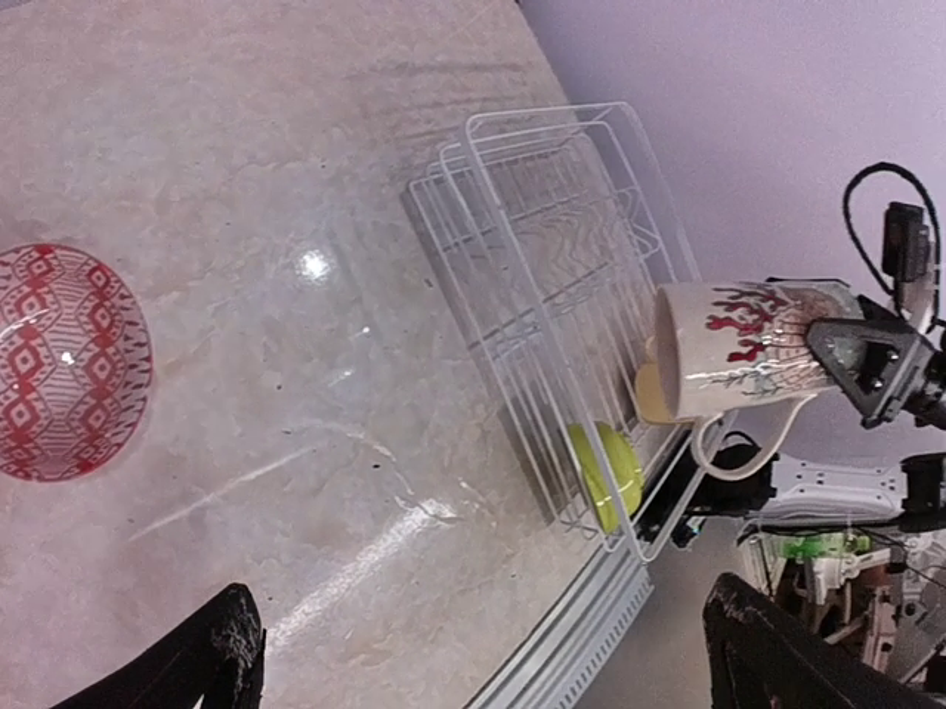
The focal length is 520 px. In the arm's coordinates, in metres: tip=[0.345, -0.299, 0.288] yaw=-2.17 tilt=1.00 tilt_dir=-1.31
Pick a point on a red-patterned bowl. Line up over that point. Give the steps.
Red-patterned bowl: at (74, 333)
Where the gripper would land: (170, 513)
Offset right in the picture ≈ -0.074 m
Offset up in the picture ≈ 0.100 m
Picture right, in the arm's axes = (cos(yaw), sin(yaw)) = (cos(-2.17), sin(-2.17)) = (-0.564, -0.826)
Picture up, in the arm's axes = (-sin(yaw), cos(yaw)) = (0.826, -0.564)
Move = offset right * picture right + offset up * picture up = -0.074 * (-0.564, -0.826) + 0.100 * (0.826, -0.564) = (0.124, 0.005) m
Goal = tip + move = (0.345, -0.299) + (0.124, 0.005) = (0.469, -0.294) m
Distance to move = sqrt(0.124^2 + 0.005^2) = 0.124 m
Lined up already (within 0.02 m)? 0.124 >= 0.02, so no
